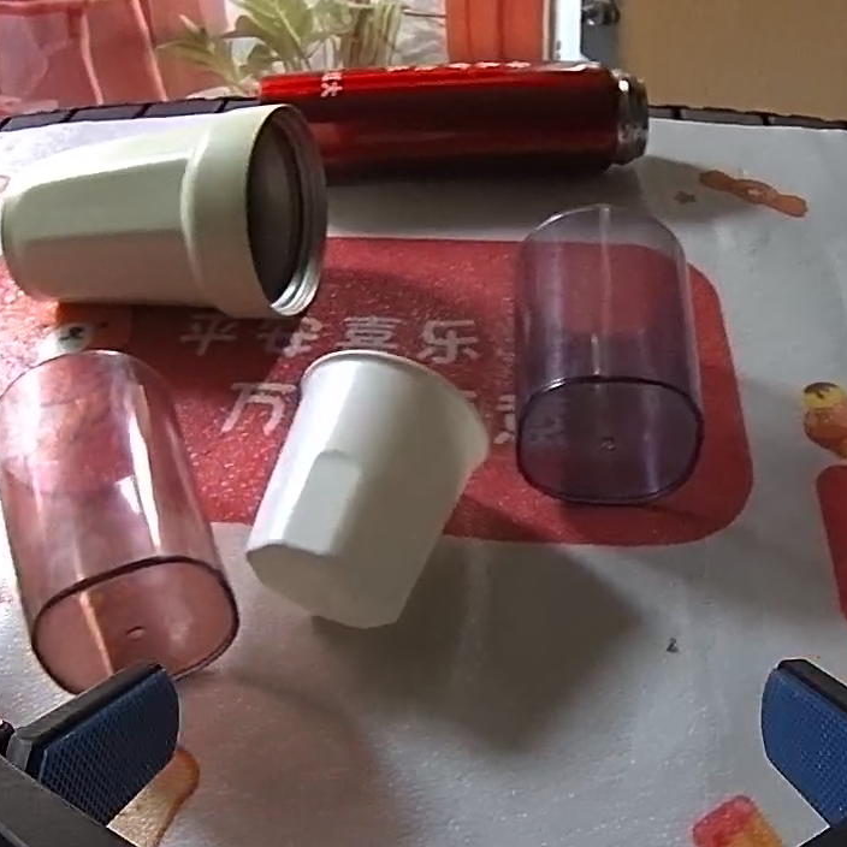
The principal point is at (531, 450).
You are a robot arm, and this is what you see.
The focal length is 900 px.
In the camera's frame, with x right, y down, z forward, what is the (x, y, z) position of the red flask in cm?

(-1.8, -17.1, 43.3)

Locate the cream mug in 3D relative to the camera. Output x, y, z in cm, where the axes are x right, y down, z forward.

(-12.6, -8.3, 31.4)

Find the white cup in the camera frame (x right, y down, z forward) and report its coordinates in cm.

(-3.8, 1.5, 24.5)

